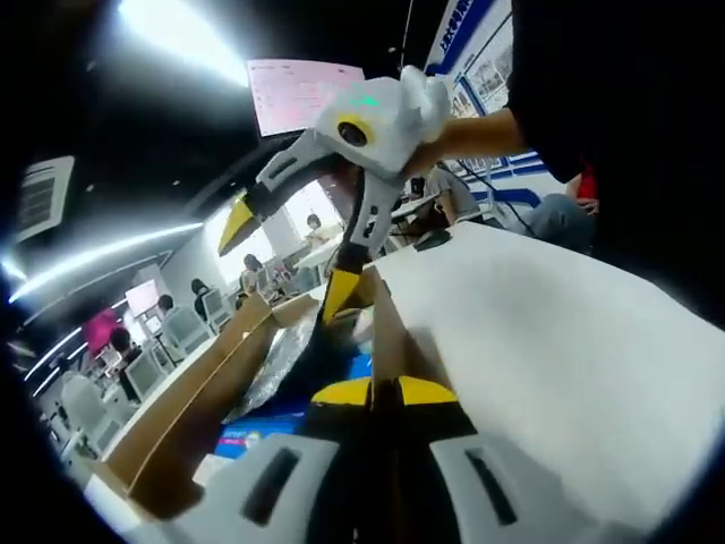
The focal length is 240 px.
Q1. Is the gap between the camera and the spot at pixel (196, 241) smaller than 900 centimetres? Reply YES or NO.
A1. YES

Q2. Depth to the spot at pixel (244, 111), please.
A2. About 208.8 centimetres.

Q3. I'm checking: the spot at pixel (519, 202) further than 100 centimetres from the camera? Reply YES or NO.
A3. YES

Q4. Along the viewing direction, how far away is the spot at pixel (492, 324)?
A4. Roughly 21.8 centimetres from the viewpoint.

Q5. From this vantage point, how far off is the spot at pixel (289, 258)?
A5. 399.2 centimetres or so.

